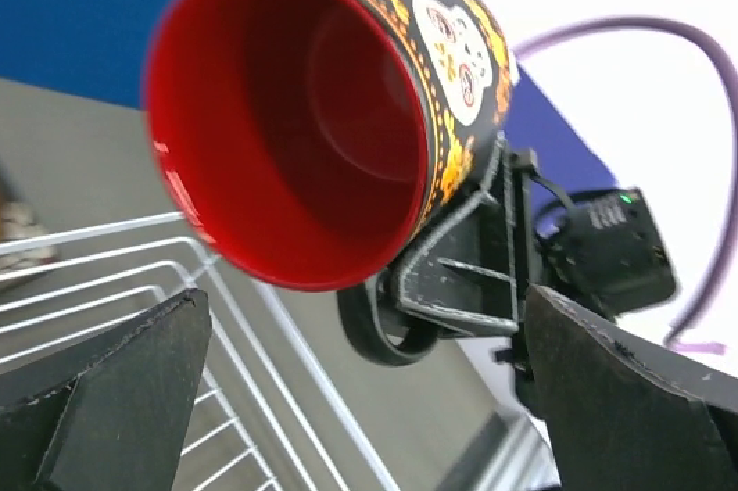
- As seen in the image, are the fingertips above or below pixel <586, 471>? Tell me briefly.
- In the image, the fingertips are above pixel <586, 471>.
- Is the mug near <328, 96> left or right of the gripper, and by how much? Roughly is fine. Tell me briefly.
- Roughly 16 mm left.
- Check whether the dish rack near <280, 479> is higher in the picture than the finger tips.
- No.
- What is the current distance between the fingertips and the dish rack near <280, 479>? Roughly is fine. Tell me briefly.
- Around 403 mm, I'd say.
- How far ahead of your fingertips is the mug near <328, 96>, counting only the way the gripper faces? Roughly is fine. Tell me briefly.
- Close to 106 mm.
